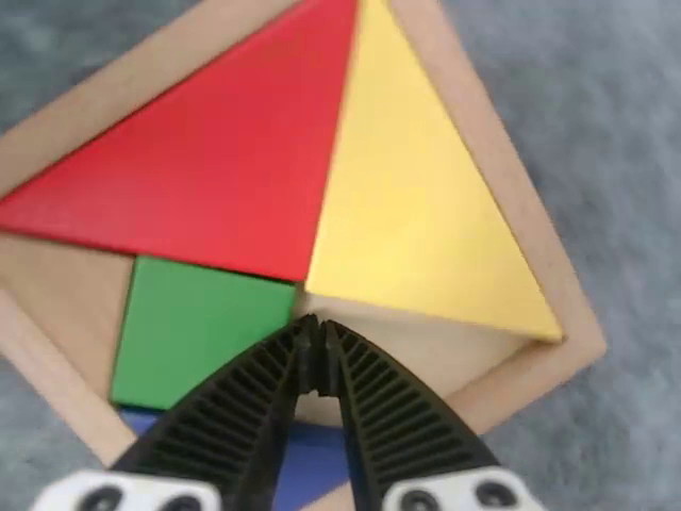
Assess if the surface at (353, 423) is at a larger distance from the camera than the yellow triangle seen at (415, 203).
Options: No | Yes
No
